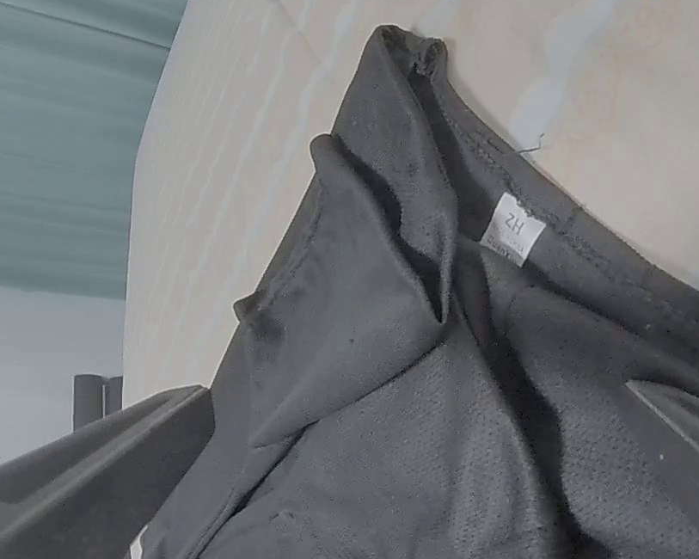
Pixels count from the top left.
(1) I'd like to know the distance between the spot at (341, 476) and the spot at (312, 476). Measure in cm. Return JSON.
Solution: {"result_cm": 2.6}
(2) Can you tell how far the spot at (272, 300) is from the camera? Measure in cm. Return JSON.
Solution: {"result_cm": 24.6}
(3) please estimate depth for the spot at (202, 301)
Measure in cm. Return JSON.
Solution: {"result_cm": 42.4}
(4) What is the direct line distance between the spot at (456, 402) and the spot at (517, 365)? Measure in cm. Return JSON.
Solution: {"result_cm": 2.1}
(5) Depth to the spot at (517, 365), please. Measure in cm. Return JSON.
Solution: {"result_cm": 11.6}
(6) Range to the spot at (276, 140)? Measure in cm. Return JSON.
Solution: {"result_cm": 30.1}
